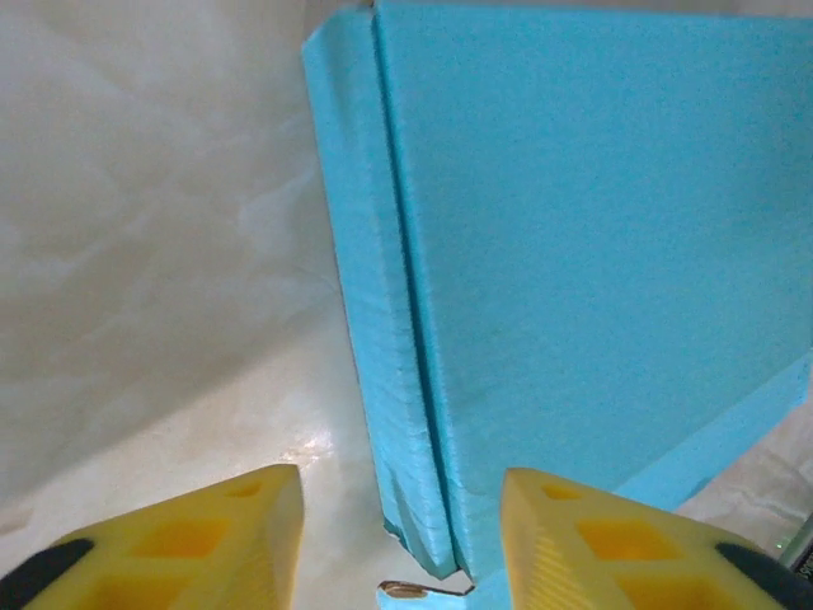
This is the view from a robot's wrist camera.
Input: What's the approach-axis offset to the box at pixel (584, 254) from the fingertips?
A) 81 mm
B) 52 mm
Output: B
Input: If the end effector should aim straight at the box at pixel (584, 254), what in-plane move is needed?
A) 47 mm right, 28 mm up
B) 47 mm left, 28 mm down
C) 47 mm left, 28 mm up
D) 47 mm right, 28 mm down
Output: A
